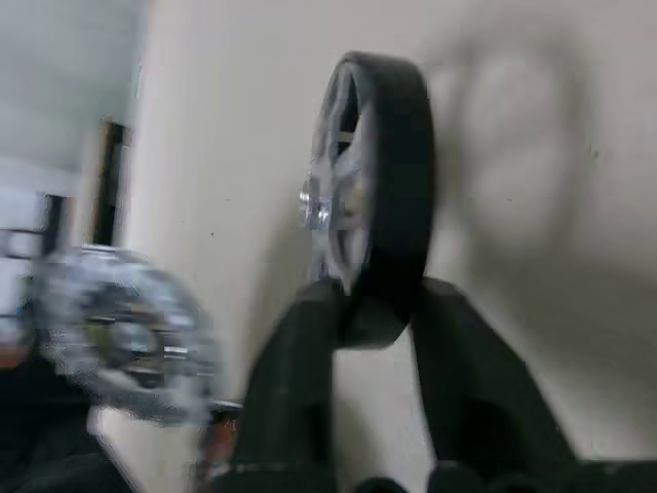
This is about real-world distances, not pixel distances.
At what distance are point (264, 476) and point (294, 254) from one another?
0.139 m

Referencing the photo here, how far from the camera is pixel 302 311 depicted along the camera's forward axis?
78mm

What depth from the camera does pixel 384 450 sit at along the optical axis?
5.15 inches

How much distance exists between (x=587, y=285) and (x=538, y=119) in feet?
0.139

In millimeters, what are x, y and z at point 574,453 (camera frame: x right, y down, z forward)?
(35, 29, 56)

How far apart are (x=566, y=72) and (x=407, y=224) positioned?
0.060m

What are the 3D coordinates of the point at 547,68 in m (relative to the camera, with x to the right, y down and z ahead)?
(0.056, -0.045, 0.101)

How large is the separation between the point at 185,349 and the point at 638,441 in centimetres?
14.7

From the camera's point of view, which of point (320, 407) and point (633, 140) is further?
point (633, 140)

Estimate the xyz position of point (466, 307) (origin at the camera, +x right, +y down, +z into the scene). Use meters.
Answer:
(0.028, 0.012, 0.079)

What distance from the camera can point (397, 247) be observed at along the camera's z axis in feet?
0.251

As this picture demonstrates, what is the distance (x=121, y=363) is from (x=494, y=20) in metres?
0.196

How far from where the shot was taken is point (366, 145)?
81 millimetres

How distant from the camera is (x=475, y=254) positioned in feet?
0.375

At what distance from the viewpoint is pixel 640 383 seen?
83mm

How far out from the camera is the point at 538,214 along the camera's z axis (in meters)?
0.100

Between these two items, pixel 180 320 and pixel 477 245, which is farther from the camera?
pixel 180 320

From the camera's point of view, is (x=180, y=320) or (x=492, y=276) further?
(x=180, y=320)

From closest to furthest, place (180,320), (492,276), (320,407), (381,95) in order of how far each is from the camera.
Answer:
(320,407), (381,95), (492,276), (180,320)

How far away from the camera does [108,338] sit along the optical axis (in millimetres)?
181

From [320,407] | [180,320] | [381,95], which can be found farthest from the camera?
[180,320]

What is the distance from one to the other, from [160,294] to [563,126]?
14.2 centimetres

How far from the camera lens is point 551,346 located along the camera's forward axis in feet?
0.316
